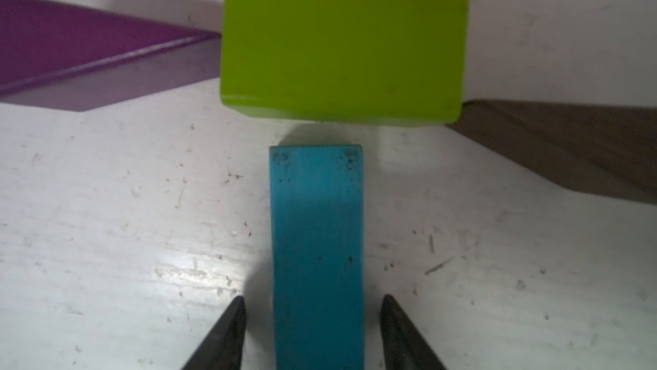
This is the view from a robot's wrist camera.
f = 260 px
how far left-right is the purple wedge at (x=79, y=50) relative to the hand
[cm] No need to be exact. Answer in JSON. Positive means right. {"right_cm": -6}
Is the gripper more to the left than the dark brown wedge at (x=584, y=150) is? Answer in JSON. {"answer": true}
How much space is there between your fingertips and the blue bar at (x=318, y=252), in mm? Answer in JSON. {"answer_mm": 28}
